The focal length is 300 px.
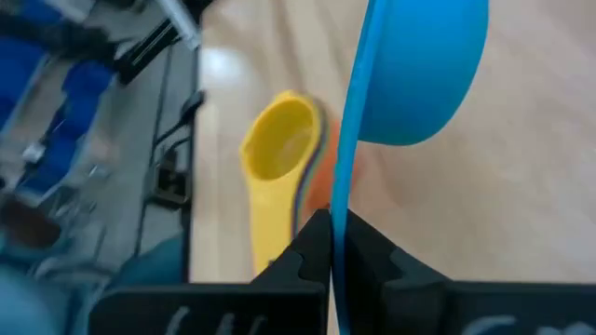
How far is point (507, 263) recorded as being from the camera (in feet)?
0.538

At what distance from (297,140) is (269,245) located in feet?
0.285

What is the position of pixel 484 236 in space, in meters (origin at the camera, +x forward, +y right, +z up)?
(0.175, 0.109, -0.039)

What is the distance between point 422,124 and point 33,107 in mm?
3436

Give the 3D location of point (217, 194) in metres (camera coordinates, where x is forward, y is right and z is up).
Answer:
(0.344, -0.093, -0.029)

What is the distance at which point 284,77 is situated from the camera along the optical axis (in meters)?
0.352

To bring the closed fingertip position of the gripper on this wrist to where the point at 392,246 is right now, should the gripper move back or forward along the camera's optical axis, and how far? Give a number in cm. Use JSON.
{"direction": "back", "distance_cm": 3.5}

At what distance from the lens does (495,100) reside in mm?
200

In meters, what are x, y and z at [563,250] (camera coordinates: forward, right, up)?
(0.152, 0.135, -0.041)

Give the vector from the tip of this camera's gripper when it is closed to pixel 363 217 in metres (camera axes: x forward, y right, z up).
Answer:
(0.117, 0.038, -0.017)

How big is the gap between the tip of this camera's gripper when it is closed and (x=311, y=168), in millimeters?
92

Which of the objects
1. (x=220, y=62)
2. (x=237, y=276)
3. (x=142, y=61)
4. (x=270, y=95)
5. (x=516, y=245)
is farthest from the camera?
(x=142, y=61)

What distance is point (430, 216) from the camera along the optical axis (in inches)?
7.77

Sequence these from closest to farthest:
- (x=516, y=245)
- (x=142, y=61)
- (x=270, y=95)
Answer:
(x=516, y=245), (x=270, y=95), (x=142, y=61)

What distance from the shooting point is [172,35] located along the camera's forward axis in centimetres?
64.0

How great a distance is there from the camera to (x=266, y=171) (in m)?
0.232

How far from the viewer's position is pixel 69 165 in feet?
8.667

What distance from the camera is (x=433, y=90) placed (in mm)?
86

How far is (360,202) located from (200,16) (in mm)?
548

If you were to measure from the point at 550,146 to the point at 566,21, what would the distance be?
88mm

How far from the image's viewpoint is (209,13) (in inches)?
22.78

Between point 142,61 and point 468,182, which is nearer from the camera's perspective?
point 468,182

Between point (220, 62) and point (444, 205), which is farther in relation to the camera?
point (220, 62)

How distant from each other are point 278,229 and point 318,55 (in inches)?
8.40

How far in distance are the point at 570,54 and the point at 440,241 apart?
13.9cm

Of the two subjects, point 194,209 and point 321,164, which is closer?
point 321,164

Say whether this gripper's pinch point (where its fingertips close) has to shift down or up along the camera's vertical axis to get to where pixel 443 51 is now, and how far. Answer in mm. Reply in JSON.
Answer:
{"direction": "up", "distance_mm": 51}
